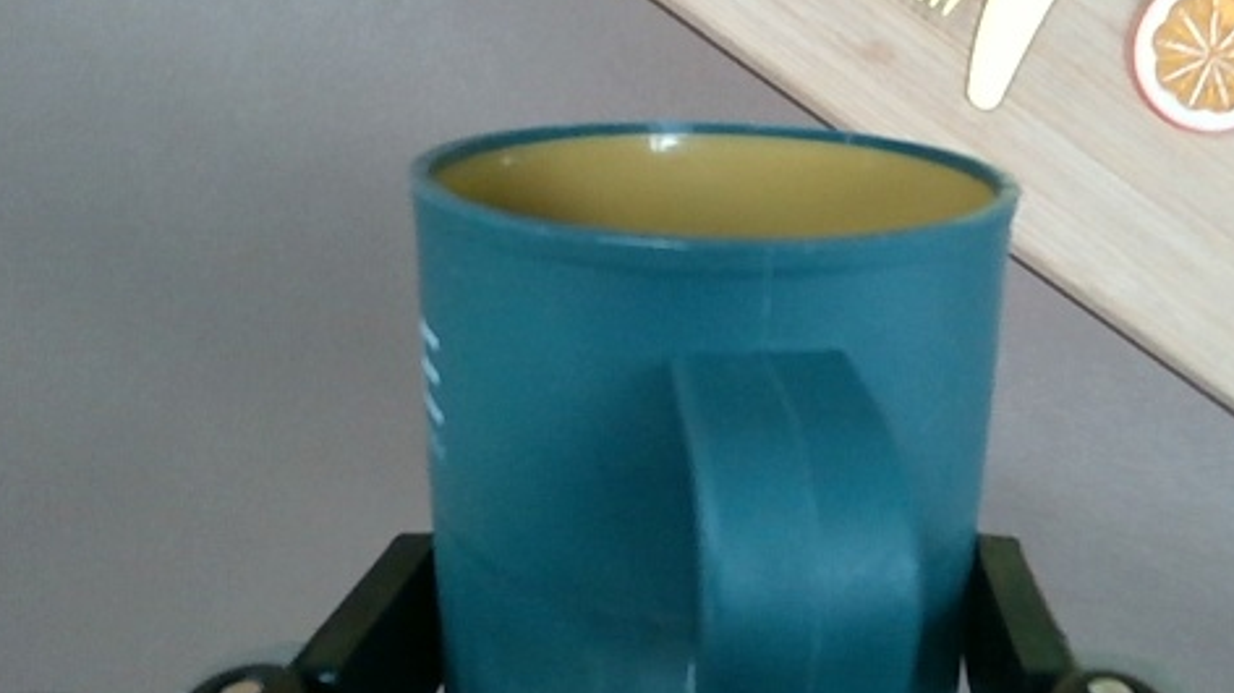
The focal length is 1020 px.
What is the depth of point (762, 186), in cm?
15.9
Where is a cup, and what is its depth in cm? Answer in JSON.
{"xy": [712, 338], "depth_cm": 9.9}
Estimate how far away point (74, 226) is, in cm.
34.3
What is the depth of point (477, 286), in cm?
10.4
